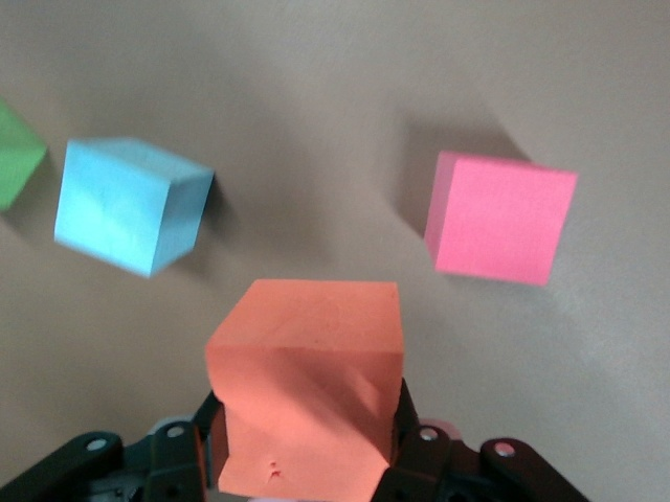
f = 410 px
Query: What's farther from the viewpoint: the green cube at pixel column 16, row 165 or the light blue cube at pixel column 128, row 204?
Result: The green cube
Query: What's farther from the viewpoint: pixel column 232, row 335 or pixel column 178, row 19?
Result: Pixel column 178, row 19
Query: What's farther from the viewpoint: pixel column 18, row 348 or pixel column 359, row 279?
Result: Pixel column 18, row 348
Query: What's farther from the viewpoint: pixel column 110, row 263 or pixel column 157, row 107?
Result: Pixel column 110, row 263
